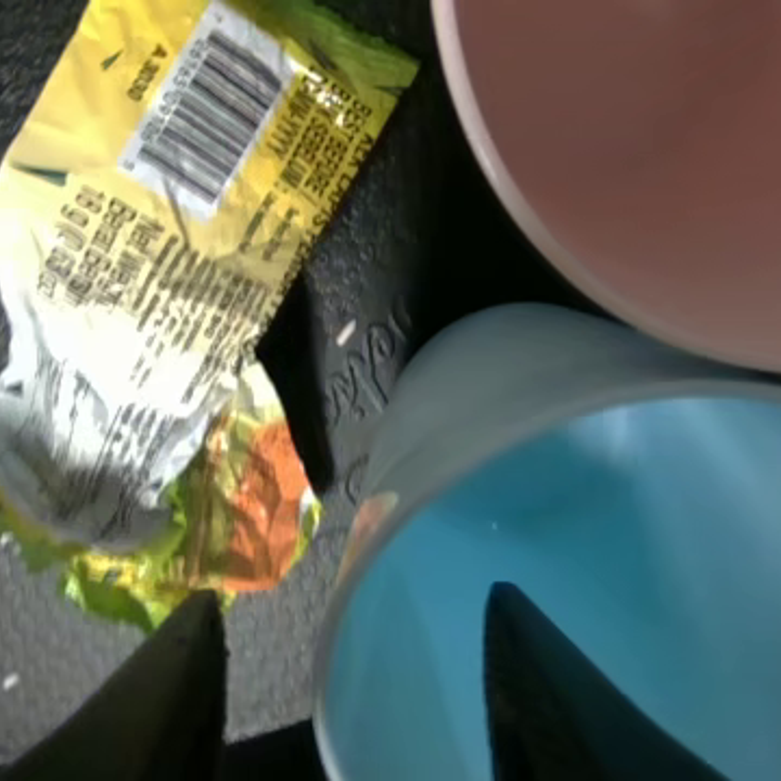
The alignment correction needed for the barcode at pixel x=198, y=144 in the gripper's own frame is 1.0 inches to the left and 2.3 inches up.
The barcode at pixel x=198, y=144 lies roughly 3.3 inches from the fingertips.
